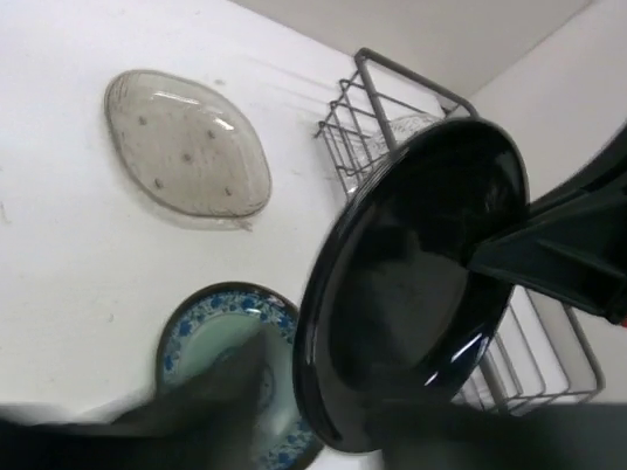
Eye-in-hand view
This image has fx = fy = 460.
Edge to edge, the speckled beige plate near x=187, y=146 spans 15.2 cm.
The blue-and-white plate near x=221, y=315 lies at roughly 34.9 cm from the camera.
